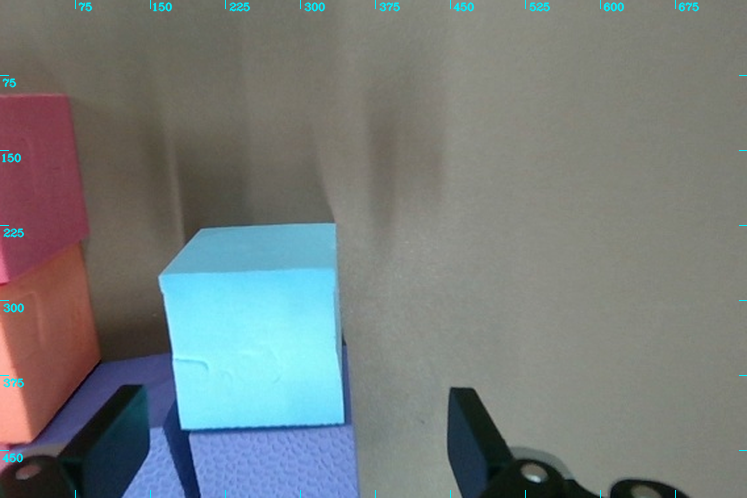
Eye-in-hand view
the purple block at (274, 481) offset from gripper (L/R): 10 millimetres left.
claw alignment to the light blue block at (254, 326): 15 millimetres left, then 28 millimetres up.
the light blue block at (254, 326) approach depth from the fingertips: 5 millimetres.
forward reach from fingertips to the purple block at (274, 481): 12 millimetres.
